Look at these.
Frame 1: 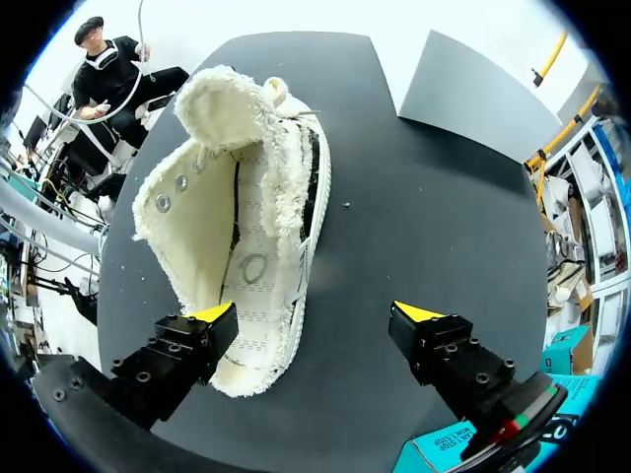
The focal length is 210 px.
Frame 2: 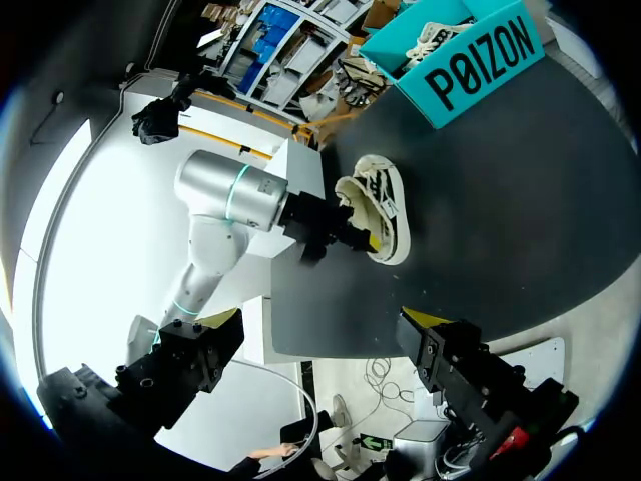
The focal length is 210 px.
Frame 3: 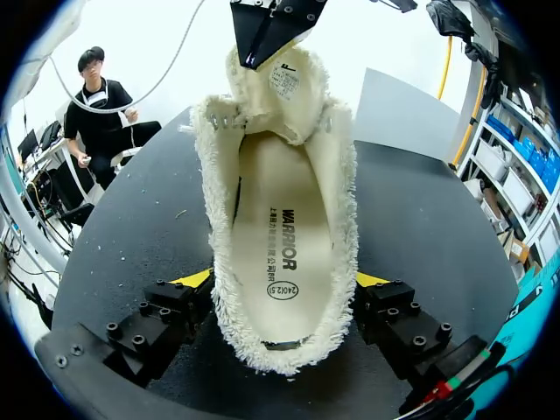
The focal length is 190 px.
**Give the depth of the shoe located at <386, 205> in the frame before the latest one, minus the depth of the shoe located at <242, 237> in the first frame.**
20.1 cm

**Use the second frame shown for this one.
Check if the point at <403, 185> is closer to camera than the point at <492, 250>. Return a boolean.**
false

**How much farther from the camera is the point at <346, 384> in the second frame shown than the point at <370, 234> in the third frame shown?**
114.4 cm

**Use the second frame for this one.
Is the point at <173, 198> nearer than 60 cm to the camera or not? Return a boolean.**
false

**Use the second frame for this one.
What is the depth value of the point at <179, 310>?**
about 31.7 cm

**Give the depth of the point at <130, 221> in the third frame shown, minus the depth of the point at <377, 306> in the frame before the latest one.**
-26.6 cm

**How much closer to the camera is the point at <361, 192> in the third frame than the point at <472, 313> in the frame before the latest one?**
5.2 cm

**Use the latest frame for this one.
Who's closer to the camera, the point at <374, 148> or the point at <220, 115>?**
the point at <220, 115>

